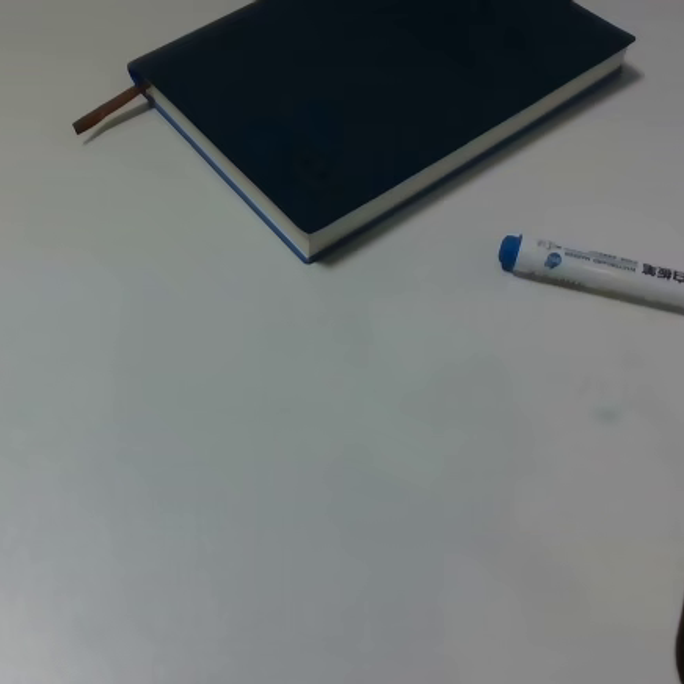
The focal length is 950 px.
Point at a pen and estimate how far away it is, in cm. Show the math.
Position in the image: (622, 275)
Edges: (619, 297), (628, 259)
Size in pixels = sqrt((628 - 619)^2 + (297 - 259)^2) = 39 px
Real size ≈ 1.7 cm
Depth = focal length * real size / size in pixels = 950 * 1.7 / 39 = 41.4 cm
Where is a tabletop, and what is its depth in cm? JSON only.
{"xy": [135, 471], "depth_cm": 39.0}
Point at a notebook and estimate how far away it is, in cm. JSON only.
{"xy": [371, 102], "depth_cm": 47.6}
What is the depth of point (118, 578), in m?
0.365
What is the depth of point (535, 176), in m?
0.472
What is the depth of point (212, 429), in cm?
40.0
